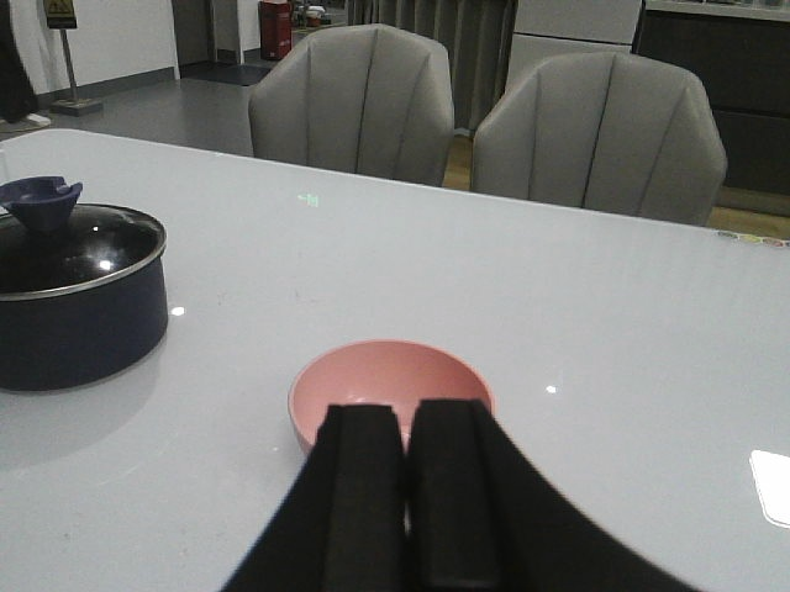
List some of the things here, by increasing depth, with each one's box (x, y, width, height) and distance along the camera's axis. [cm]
dark blue cooking pot: [0, 176, 168, 215]; 44.4 cm
pink bowl: [289, 340, 205, 111]; 46.2 cm
gray chair: [472, 53, 255, 171]; 123.6 cm
gray chair: [249, 25, 204, 161]; 141.4 cm

